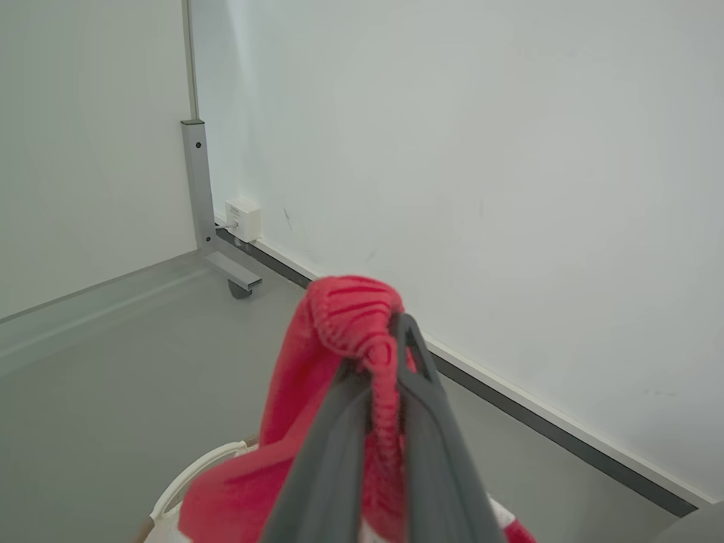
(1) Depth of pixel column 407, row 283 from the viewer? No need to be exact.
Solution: about 77 cm
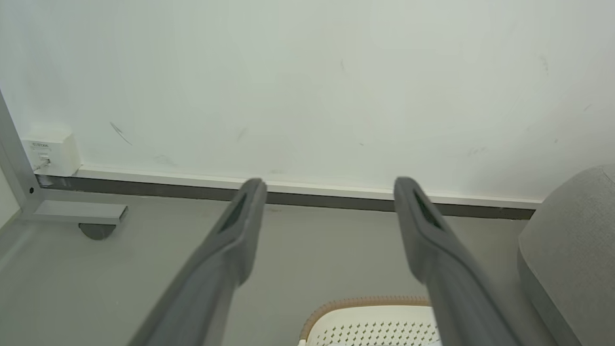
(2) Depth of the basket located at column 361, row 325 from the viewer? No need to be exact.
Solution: about 49 cm
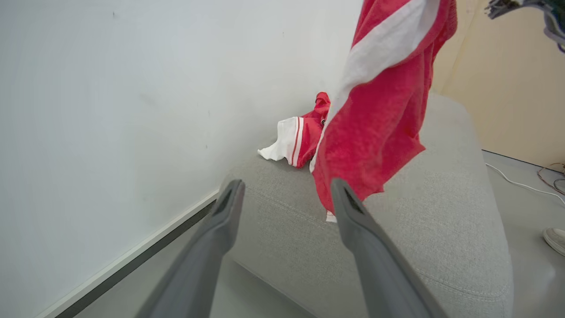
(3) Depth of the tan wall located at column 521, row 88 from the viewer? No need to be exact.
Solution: about 120 cm
